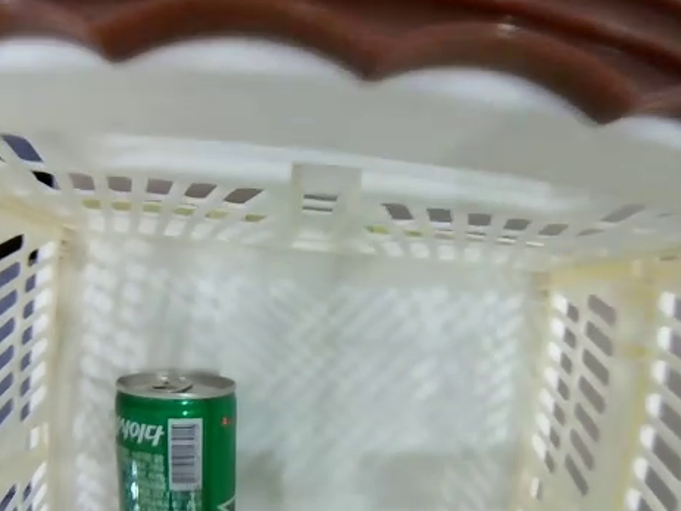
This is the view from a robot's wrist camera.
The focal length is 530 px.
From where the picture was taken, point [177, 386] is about 8.0 inches away.
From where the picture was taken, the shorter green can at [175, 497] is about 7.3 inches away.
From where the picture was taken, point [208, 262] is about 9.3 inches away.
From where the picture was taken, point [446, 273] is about 9.7 inches away.
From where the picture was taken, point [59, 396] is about 9.6 inches away.
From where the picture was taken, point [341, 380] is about 10.1 inches away.
